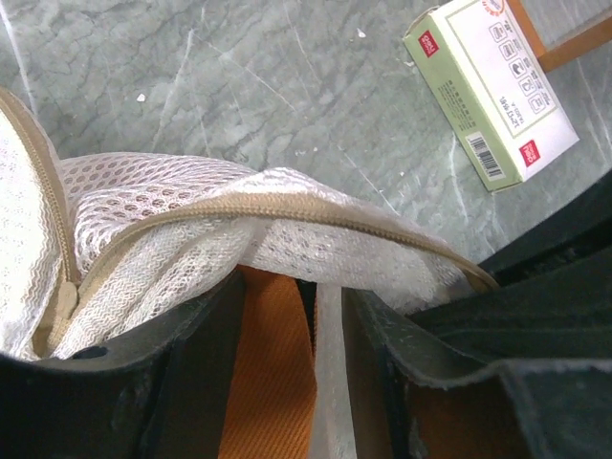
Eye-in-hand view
the bag at pixel (60, 248) L-R distance from jaws = Left by 6.5 centimeters
